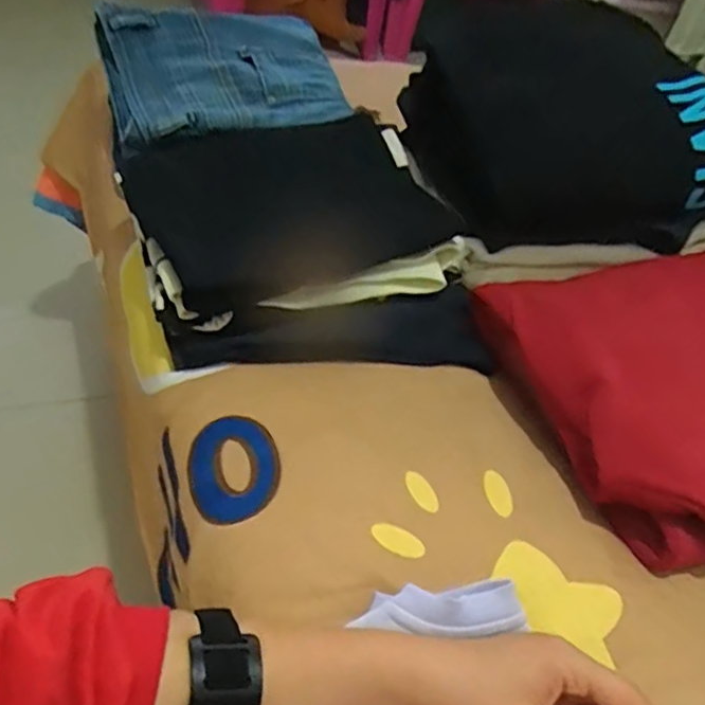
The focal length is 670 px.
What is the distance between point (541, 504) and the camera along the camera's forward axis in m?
0.48

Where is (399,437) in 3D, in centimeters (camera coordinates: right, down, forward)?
(3.6, 6.5, 50.7)

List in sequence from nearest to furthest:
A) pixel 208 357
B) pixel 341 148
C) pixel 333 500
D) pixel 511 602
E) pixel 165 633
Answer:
pixel 165 633, pixel 511 602, pixel 333 500, pixel 208 357, pixel 341 148

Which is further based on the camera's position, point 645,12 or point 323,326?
point 645,12

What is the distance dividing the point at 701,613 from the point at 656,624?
0.117 feet

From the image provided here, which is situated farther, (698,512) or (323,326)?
(323,326)

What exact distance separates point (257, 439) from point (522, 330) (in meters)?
0.22

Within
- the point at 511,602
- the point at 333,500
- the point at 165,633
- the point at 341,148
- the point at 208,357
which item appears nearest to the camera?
the point at 165,633

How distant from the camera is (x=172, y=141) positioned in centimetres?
64.9

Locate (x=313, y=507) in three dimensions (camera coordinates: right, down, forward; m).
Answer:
(-0.027, 0.106, 0.452)

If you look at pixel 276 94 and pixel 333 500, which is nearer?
pixel 333 500

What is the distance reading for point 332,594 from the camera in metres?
0.42

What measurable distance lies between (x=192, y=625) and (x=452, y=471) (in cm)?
22.8

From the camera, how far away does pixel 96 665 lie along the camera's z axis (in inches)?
11.18

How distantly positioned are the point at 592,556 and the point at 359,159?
400mm

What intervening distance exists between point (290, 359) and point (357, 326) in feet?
0.20

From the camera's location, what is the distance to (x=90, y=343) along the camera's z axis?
1.07 m

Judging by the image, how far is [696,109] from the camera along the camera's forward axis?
0.60 meters

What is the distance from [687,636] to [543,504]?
0.12 metres

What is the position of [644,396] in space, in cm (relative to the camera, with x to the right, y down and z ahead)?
(20.7, 3.2, 48.2)

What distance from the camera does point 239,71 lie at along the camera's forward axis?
28.01 inches

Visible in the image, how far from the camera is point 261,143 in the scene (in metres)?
0.65

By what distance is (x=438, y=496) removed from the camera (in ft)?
1.55
